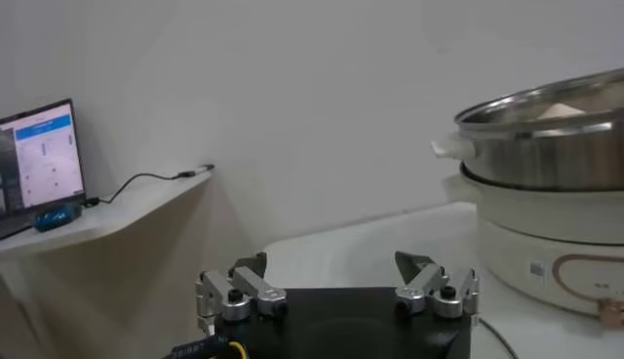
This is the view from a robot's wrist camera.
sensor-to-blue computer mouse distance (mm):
514
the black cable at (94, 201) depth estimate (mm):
668
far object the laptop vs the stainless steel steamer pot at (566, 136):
laptop
